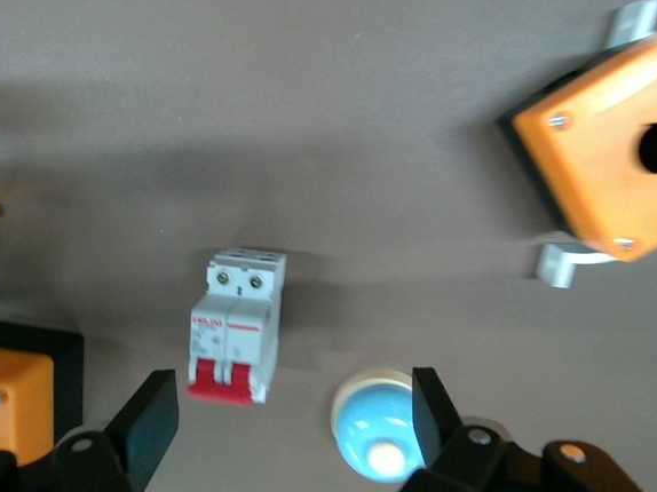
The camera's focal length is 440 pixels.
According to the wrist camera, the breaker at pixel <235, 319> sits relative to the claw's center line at 0.2 inches up.
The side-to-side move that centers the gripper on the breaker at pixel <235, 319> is 1.2 inches left.
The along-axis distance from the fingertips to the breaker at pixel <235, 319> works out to 2.1 inches.
